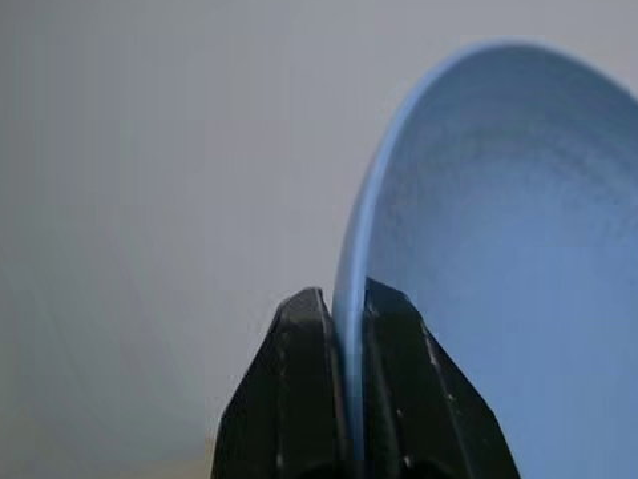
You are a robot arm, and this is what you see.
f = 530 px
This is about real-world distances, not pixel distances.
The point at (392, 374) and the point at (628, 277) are 14.7 cm apart.
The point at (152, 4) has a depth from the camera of 84.6 cm.
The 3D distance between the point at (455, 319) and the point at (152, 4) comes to 87.4 cm.
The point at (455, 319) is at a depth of 12.9 cm.
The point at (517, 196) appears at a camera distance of 15.5 cm.
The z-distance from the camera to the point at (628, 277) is 18.0 cm.
